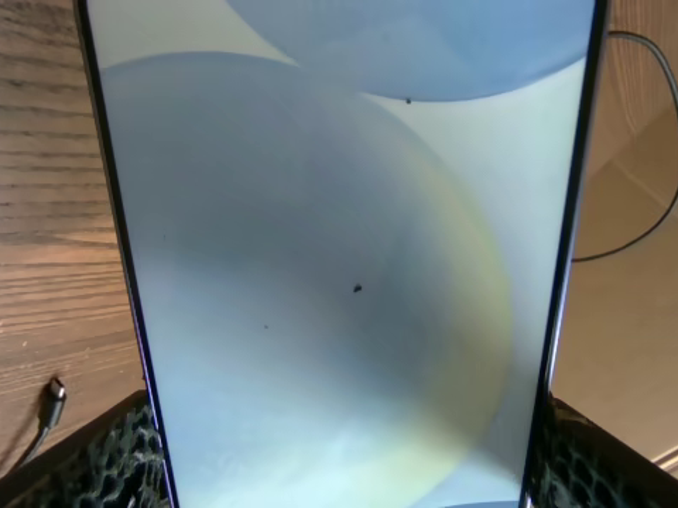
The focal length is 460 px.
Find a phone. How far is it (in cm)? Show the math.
Location: (343, 136)
Edge pixels: (122, 254), (569, 254)
Apparent size = 569 - 122 = 447 px
Actual size ≈ 7.4 cm
Depth = focal length * actual size / apparent size = 460 * 7.4 / 447 = 7.6 cm
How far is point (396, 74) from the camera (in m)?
0.067
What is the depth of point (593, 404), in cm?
83.7
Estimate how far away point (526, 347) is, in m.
0.083
